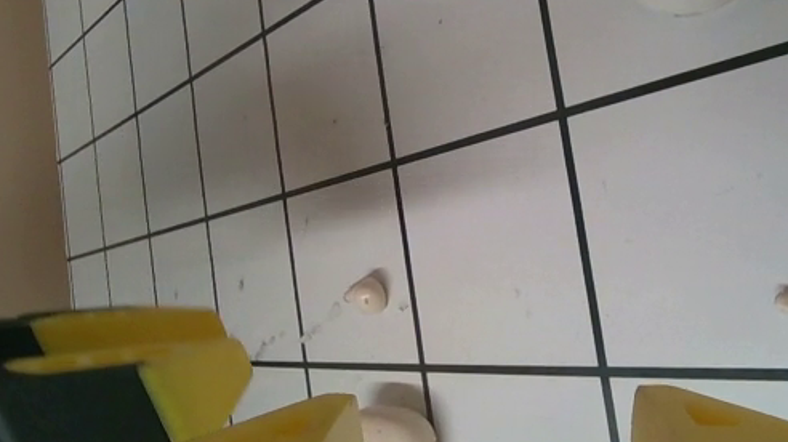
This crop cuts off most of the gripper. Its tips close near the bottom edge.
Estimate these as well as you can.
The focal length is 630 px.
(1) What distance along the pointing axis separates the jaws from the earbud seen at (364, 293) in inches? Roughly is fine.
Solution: 8 inches
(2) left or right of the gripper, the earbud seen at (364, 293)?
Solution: left
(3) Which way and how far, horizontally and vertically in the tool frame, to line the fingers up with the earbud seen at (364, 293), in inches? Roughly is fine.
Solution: left: 2 inches / down: 5 inches
